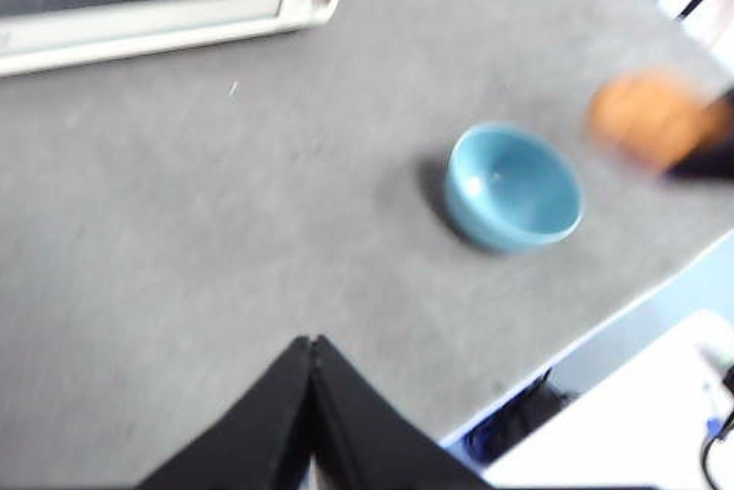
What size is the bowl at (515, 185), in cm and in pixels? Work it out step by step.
Physical size ≈ 12.0 cm
Edge pixels: (442, 194), (575, 180)
Apparent size = √((575 - 442)² + (194 - 180)²) = 134 px
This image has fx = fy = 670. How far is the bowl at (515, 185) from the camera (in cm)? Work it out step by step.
Distance from the camera = focal length · physical size / apparent size = 670 · 12.0 / 134 = 60.0 cm
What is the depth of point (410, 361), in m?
0.503
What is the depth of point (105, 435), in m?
0.413
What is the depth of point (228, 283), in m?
0.495
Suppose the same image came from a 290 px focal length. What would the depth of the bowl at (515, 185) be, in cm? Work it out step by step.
Distance from the camera = focal length · physical size / apparent size = 290 · 12.0 / 134 = 26.0 cm
